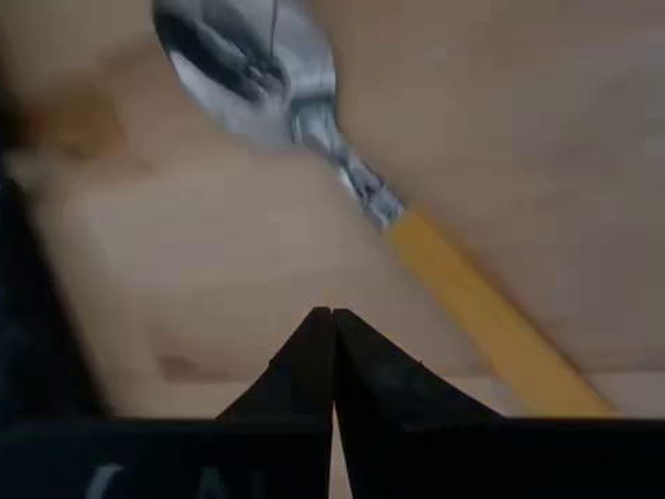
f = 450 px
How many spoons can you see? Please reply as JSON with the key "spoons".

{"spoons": 1}

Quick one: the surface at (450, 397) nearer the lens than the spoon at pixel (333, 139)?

yes

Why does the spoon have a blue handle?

The spoon's handle is not blue but yellow-orange.

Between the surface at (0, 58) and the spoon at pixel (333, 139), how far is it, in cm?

Looks like 14.4 centimeters.

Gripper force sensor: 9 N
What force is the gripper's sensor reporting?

9 N

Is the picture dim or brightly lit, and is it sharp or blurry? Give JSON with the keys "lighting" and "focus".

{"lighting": "dim", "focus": "blurry"}

